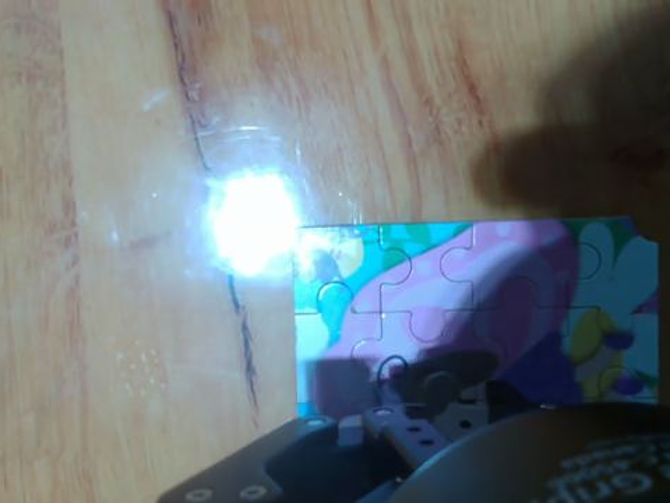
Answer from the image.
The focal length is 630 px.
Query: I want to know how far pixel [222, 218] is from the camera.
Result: 21.8 cm
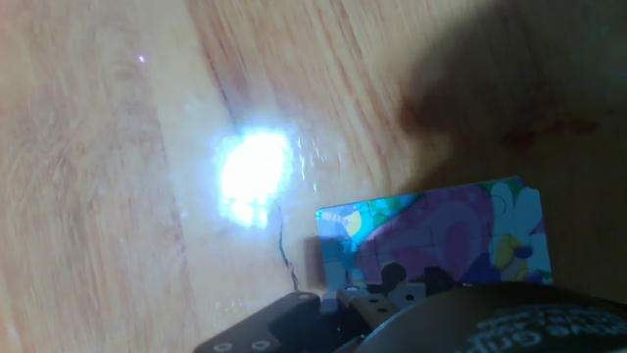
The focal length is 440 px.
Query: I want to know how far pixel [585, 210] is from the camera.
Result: 24.5 cm
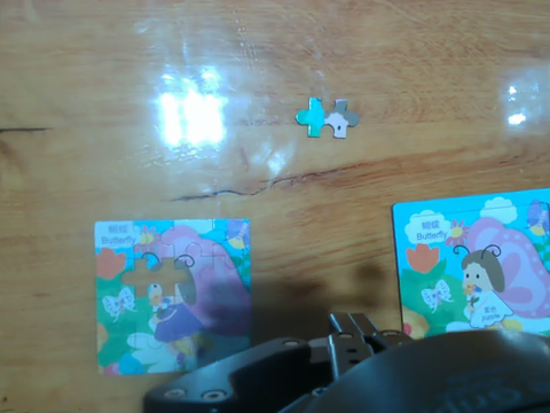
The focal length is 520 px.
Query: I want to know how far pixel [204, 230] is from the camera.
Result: 41.1 cm
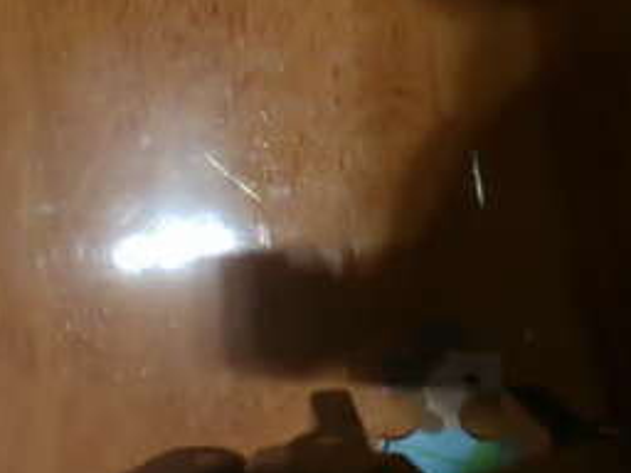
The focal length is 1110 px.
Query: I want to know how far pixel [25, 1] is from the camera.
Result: 27.2 cm
